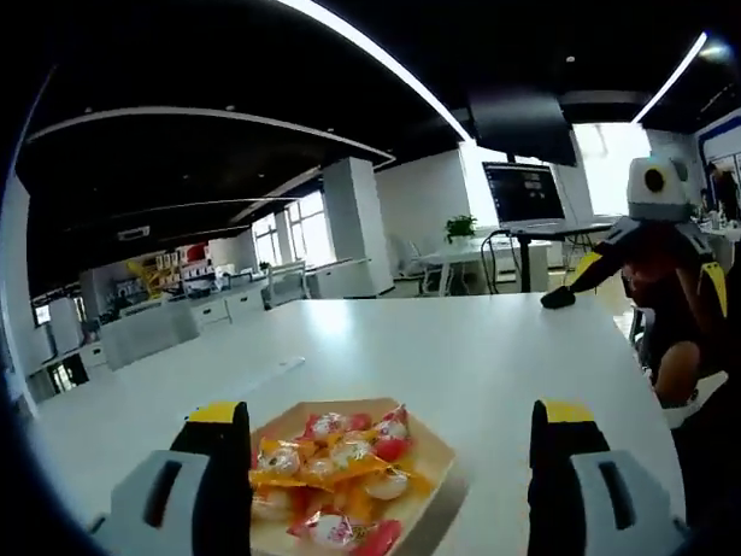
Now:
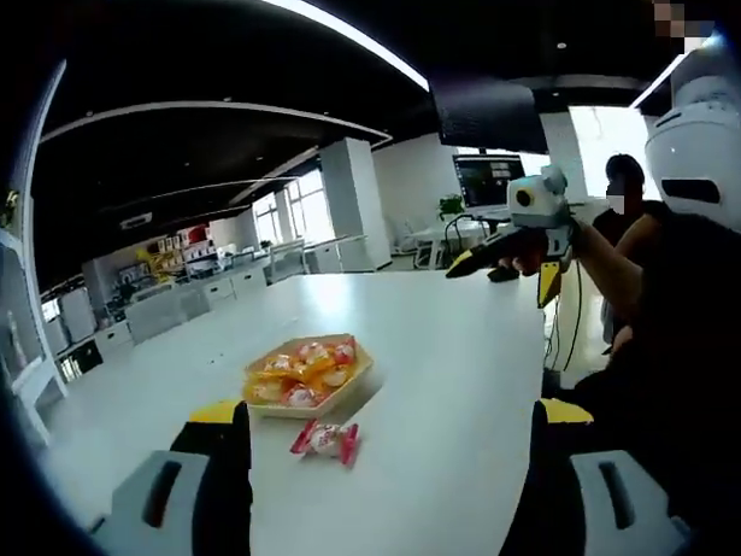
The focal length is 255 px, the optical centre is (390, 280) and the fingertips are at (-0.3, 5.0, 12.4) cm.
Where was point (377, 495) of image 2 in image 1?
out of view
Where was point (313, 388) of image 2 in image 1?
[350, 513]
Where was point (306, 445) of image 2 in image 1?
out of view
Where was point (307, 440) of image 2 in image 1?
out of view
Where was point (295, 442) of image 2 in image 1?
out of view
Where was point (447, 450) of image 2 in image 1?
out of view
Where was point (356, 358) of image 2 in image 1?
[412, 445]
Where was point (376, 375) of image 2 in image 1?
[456, 474]
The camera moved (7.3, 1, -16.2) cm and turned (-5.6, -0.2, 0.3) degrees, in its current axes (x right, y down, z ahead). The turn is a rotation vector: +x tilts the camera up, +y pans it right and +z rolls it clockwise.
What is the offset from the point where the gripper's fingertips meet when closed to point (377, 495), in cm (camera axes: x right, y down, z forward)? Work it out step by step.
Match in image 1: out of view, so can't triangulate
Depth by eye ≈ 16.1 cm
Right of the camera ≈ -1.1 cm
Down from the camera ≈ 18.5 cm
Offset = (right, down, depth) - fingertips = (-1.1, 18.5, 16.1) - (-0.3, 5.0, 12.4) = (-0.8, 13.5, 3.7) cm
Is that point where the fingertips would close? no
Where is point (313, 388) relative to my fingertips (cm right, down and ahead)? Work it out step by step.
Match in image 1: (350, 513)
Lens distortion: too large to triangulate
Depth by eye ≈ 30.0 cm
Right of the camera ≈ -10.0 cm
Down from the camera ≈ 14.1 cm
Offset = (right, down, depth) - fingertips = (-10.0, 14.1, 30.0) - (-0.3, 5.0, 12.4) = (-9.7, 9.1, 17.6) cm
Is that point where the fingertips would close? no
